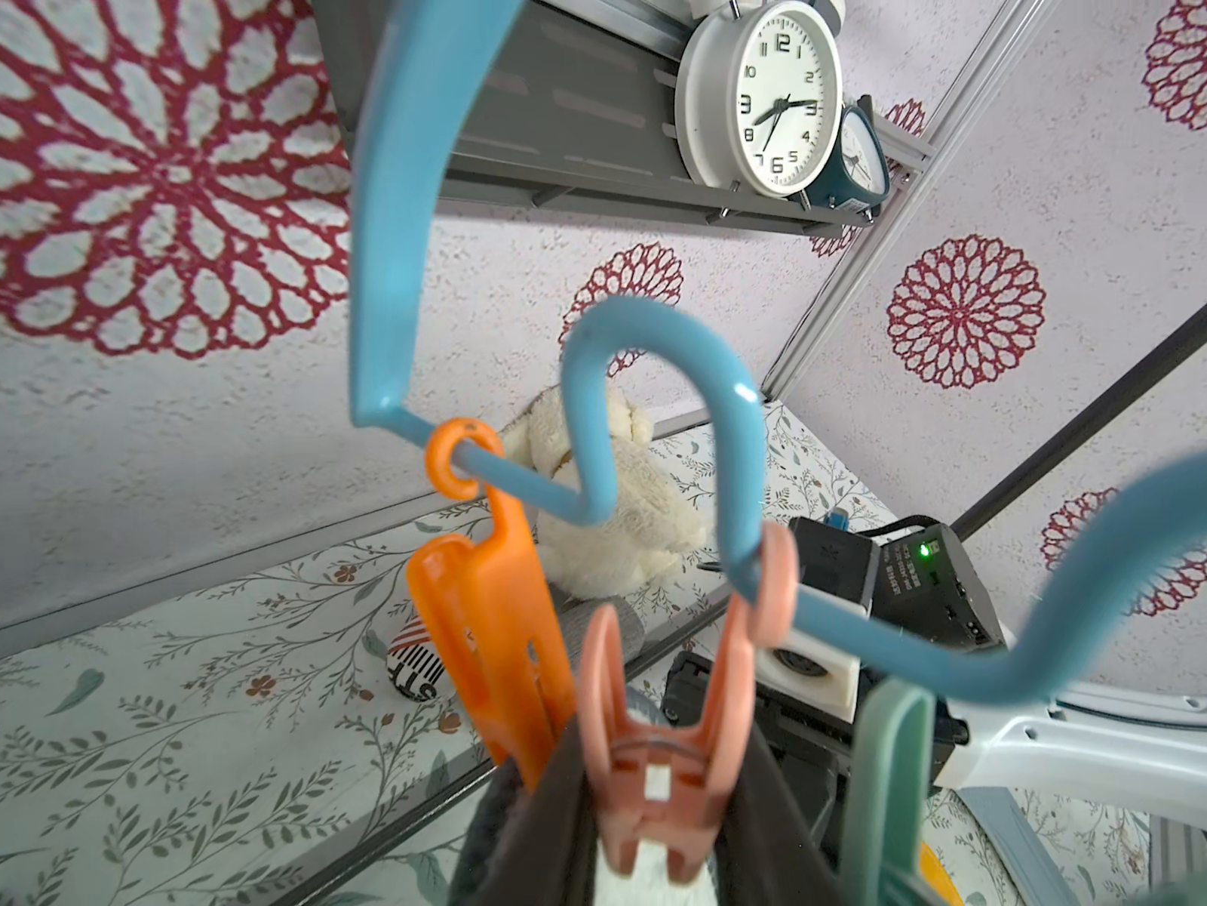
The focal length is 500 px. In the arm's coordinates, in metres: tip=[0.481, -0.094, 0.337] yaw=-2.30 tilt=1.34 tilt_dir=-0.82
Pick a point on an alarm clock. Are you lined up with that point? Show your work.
Alarm clock: at (757, 89)
Where the gripper would land if lowered vertically: (670, 734)
Error right in the picture ≈ 0.036 m
Error up in the picture ≈ 0.356 m
Picture right, in the arm's axes = (cos(yaw), sin(yaw)) = (cos(-2.30), sin(-2.30)) = (-0.666, -0.746)
Picture up, in the arm's axes = (-sin(yaw), cos(yaw)) = (0.746, -0.666)
Move = error right × picture right + error up × picture up = 0.036 × (-0.666, -0.746) + 0.356 × (0.746, -0.666) = (0.242, -0.264) m
Goal = tip + move = (0.481, -0.094) + (0.242, -0.264) = (0.723, -0.358) m
Length of the move = √(0.242² + (-0.264)²) = 0.358 m
Lined up (within 0.02 m)? 0.358 ≥ 0.02, so no
